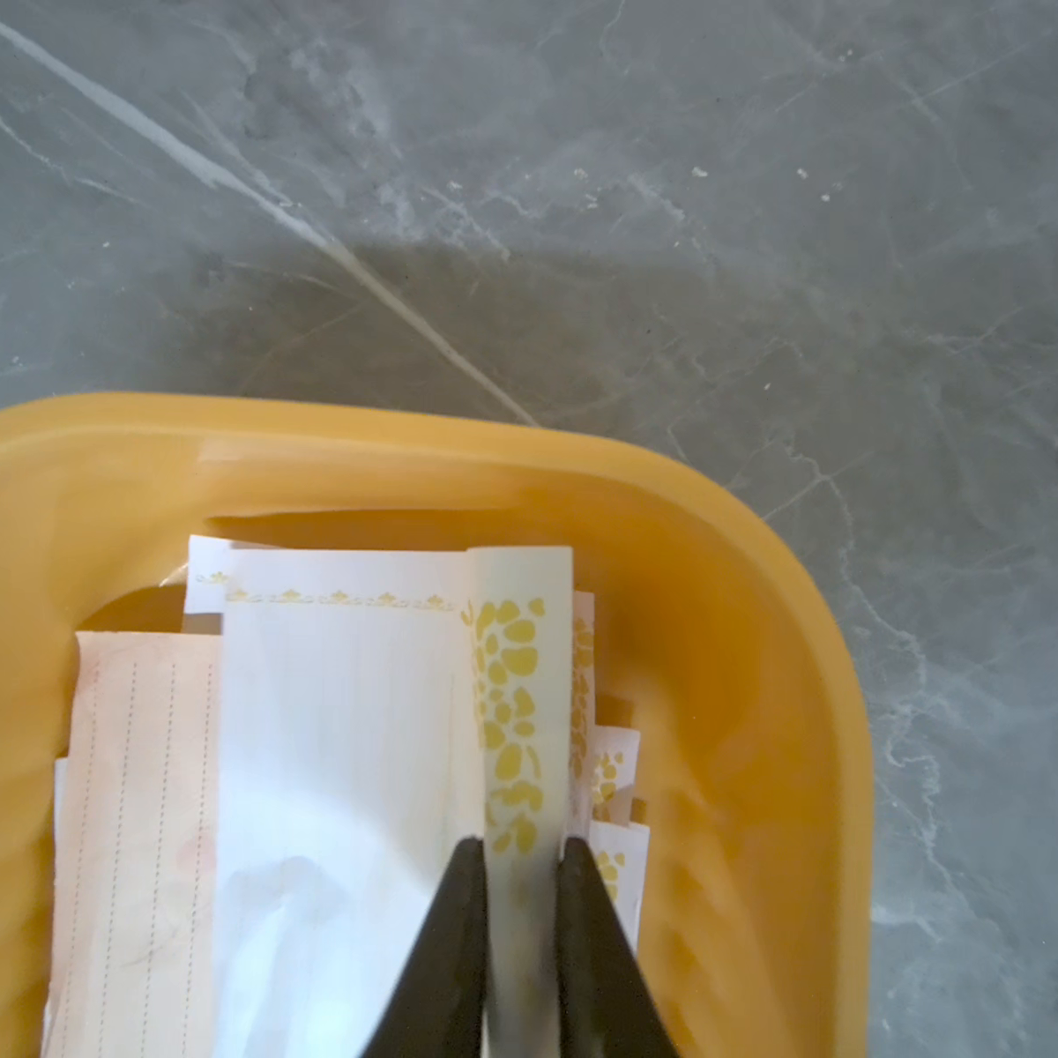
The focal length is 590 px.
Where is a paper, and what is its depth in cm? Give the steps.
Pixel: (135, 795)
Opposite edges: (58, 844), (213, 848)
Size in pixels = sqrt((213 - 58)**2 + (848 - 844)**2) = 155 px
Real size ~ 3.3 cm
Depth = focal length * real size / size in pixels = 590 * 3.3 / 155 = 12.6 cm
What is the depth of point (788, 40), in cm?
17.2
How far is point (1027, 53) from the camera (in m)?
0.177
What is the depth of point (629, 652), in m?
0.145
